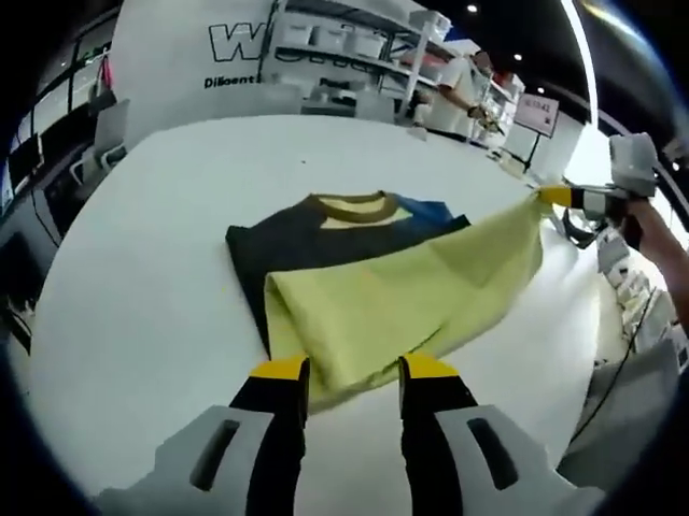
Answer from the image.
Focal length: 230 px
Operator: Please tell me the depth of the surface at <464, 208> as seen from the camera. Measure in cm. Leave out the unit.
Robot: 40
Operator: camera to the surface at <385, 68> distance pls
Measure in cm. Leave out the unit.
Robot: 180
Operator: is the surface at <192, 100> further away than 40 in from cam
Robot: yes
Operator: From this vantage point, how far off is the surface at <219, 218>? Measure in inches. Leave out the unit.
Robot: 9
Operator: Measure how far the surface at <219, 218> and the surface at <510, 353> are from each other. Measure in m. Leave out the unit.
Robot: 0.35
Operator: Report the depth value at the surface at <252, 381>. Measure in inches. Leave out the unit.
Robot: 3
